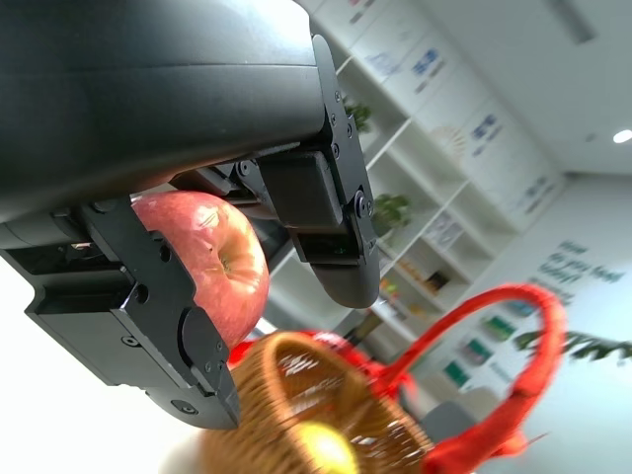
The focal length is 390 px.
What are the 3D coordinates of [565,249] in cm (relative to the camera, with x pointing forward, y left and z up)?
(318.5, -200.1, -10.1)

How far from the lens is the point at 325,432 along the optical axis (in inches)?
9.75

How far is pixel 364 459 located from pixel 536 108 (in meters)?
3.625

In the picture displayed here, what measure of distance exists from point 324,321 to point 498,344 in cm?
149.9

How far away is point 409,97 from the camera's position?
3.398 meters

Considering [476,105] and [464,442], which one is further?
[476,105]

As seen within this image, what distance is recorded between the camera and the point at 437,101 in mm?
3426

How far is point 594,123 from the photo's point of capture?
289.9 centimetres

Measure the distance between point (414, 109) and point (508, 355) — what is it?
2169 mm

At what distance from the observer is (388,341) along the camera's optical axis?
310.5 centimetres

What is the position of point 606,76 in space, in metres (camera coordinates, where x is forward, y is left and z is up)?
(2.484, -1.830, 1.031)

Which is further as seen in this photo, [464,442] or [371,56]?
[371,56]

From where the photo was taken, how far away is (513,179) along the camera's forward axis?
11.890 ft

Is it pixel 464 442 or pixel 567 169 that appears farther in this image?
pixel 567 169

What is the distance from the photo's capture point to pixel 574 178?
11.809 ft

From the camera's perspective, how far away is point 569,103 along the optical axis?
9.556 ft

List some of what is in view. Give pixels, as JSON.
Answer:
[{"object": "basket", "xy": [296, 414]}, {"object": "apple", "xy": [211, 261]}]

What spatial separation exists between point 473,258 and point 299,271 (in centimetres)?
174.4
